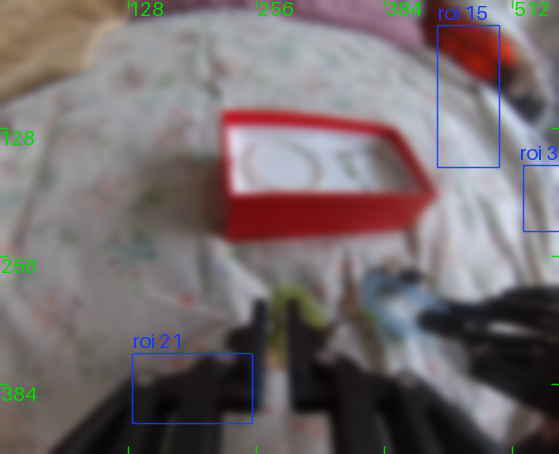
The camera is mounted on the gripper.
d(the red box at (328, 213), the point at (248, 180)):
2.4 inches
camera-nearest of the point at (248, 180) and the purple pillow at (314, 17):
The point at (248, 180)
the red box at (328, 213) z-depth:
7.2 inches
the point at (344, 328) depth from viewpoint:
7.1 inches
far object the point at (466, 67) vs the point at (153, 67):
The point at (466, 67)
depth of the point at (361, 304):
7.5 inches
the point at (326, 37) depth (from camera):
14.4 inches
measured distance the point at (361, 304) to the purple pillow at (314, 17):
25.2 inches
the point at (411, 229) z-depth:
9.4 inches
